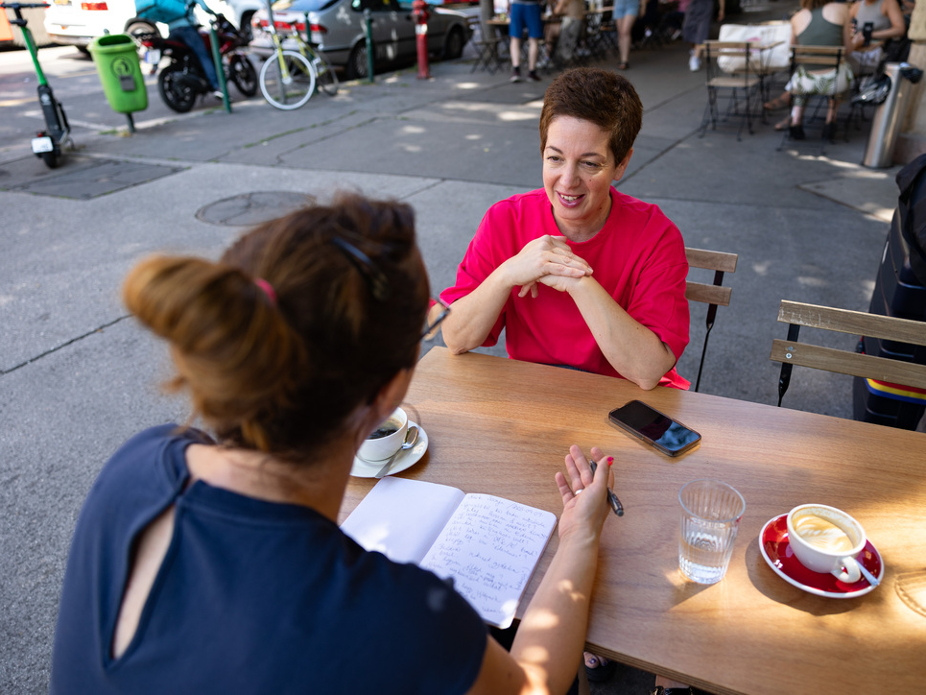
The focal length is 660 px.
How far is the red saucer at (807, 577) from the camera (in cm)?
129.0
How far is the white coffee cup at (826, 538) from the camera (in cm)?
131.1
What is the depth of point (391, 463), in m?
1.60
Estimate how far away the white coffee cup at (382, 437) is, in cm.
160.2
